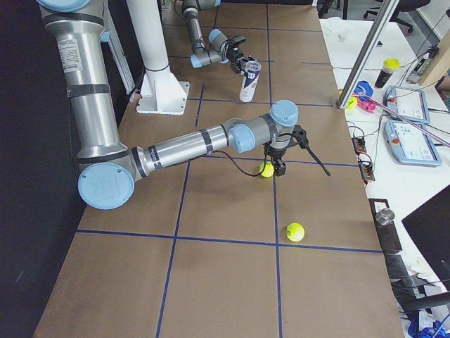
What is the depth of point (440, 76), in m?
1.66
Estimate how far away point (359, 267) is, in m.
0.96
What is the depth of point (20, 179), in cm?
83.1
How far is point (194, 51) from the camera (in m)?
1.47
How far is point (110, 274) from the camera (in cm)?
94.1
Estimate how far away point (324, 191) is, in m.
1.14
